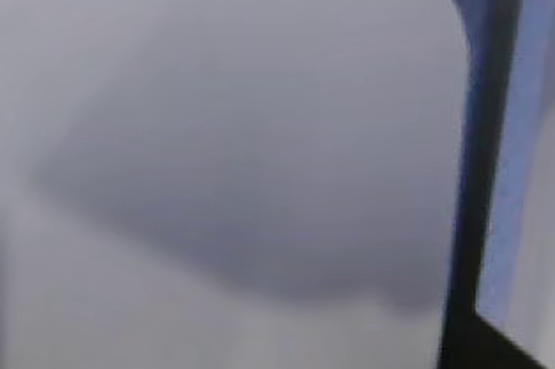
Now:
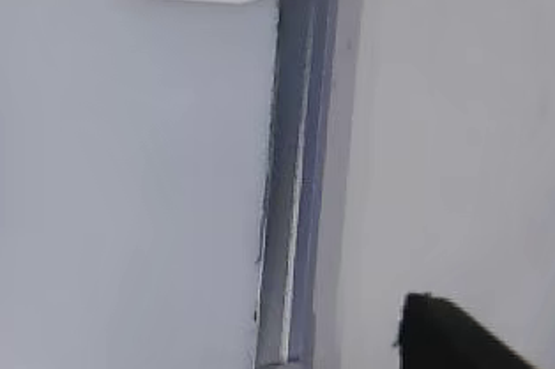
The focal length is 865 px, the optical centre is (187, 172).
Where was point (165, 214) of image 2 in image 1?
out of view
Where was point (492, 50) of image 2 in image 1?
out of view
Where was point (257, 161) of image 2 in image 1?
out of view
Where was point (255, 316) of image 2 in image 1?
out of view
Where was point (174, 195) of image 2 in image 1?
out of view
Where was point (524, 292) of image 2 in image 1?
out of view
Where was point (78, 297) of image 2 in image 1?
out of view
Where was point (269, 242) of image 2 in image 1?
out of view
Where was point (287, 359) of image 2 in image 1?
out of view
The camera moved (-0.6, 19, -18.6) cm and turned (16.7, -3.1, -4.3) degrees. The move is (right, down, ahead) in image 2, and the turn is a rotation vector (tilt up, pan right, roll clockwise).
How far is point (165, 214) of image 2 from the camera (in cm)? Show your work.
In image 1: out of view, so can't triangulate
Estimated depth ≈ 32.1 cm
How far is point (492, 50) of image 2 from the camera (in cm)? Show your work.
In image 1: out of view, so can't triangulate
Estimated depth ≈ 31.5 cm
